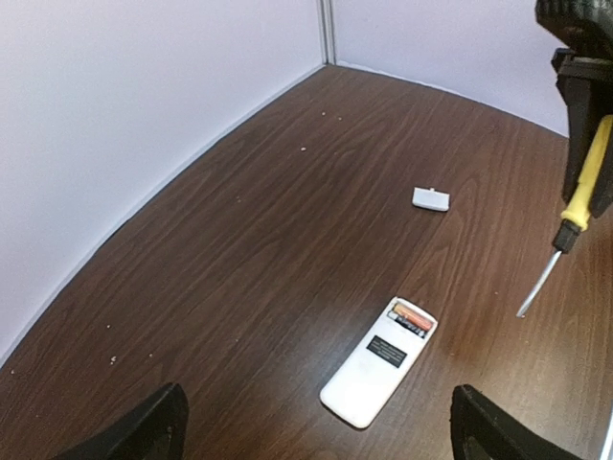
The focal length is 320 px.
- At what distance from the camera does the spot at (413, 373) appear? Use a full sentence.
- The depth of the spot at (413, 373) is 28.7 cm.
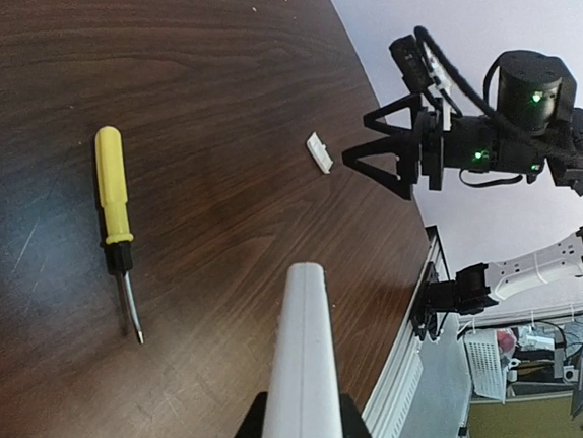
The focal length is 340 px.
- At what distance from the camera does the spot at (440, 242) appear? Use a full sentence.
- The depth of the spot at (440, 242) is 82.4 cm.
